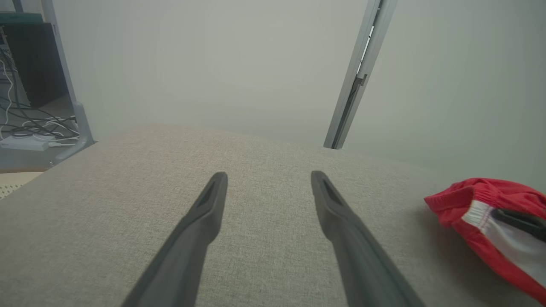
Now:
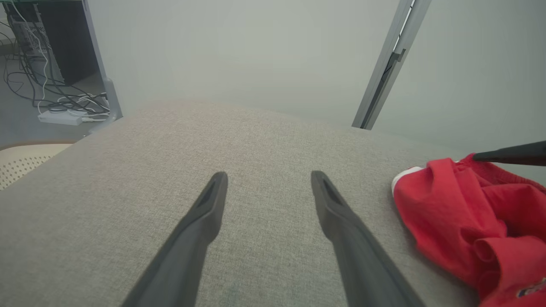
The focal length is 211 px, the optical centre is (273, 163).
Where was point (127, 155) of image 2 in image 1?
[96, 187]
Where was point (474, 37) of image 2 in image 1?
[426, 63]
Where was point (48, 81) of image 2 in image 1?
[13, 104]
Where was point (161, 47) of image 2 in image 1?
[134, 72]
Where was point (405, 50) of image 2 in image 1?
[366, 75]
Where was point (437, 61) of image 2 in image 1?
[395, 84]
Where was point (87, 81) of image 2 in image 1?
[54, 104]
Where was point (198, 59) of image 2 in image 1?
[172, 83]
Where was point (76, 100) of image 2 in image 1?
[43, 124]
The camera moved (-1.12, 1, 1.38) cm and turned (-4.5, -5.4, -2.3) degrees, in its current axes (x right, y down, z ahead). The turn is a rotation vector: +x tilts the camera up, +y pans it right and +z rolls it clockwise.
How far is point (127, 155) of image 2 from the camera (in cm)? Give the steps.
In image 1: (96, 187)
Lens distortion: small
With the camera's turn undone = (96, 187) rotated by (4.5, 5.4, 2.3) degrees = (128, 163)
Parallax in y = 163 - 155 = 8 px, too small to triangulate
Depth ≈ 26.0 cm
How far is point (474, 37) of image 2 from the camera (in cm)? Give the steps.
In image 1: (426, 63)
Lens distortion: too large to triangulate
Depth ≈ 51.2 cm
